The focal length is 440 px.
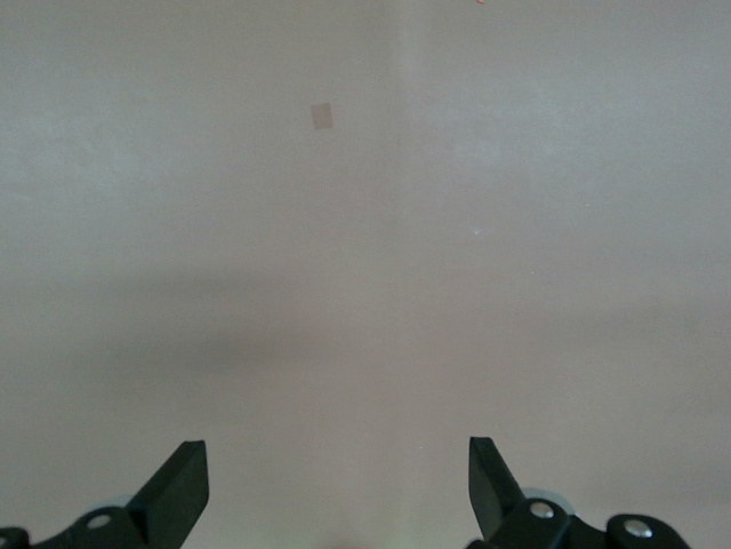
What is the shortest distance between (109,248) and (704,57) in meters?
0.789

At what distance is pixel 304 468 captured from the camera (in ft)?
2.137

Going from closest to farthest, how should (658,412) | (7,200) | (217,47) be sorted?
(217,47)
(7,200)
(658,412)

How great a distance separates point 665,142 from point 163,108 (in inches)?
24.92

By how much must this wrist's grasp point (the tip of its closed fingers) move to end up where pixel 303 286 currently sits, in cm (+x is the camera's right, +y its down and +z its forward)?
(-7.8, -5.3, 42.9)

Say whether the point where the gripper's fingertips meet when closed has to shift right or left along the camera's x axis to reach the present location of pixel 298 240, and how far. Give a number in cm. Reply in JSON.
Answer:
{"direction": "left", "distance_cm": 8.2}

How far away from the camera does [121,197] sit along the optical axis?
56.5cm

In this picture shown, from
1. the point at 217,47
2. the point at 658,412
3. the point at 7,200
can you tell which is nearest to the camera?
the point at 217,47

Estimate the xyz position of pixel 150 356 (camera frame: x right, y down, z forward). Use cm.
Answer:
(-30.4, 10.6, 61.1)

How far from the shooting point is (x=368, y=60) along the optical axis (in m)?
0.534

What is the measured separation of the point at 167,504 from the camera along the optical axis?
12.0cm

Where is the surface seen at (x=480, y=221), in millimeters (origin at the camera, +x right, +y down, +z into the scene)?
(145, -76, 578)

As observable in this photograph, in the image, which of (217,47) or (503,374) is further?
(503,374)

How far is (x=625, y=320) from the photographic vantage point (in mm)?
610

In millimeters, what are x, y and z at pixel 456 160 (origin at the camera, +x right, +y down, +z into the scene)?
(111, -151, 561)

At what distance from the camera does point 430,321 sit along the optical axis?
60.6 cm

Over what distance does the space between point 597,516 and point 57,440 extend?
2.677ft

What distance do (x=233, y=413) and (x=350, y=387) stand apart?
0.563 feet

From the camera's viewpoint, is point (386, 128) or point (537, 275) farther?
point (537, 275)

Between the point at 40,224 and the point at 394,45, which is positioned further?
the point at 40,224

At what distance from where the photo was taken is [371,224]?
57.6cm

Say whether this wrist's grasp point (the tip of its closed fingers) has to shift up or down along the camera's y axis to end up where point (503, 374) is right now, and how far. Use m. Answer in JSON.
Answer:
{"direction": "down", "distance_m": 0.072}

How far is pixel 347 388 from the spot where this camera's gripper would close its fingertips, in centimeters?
47.0

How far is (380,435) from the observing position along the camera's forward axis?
0.642 meters

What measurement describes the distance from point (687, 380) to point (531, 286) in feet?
0.902

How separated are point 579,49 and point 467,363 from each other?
423 millimetres

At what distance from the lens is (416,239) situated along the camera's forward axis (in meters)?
0.582
